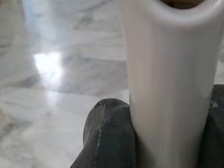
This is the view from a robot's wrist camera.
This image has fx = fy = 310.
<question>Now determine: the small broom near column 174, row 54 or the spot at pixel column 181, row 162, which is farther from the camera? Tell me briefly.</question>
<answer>Looks like the spot at pixel column 181, row 162.</answer>
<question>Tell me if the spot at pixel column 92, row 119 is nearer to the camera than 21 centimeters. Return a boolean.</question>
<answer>True</answer>
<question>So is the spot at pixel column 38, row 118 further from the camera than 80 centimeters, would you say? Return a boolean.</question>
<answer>True</answer>
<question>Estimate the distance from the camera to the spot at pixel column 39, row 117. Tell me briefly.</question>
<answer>Approximately 128.1 centimeters.</answer>
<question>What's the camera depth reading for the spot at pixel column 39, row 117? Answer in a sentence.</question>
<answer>The camera is 128.2 centimeters from the spot at pixel column 39, row 117.</answer>
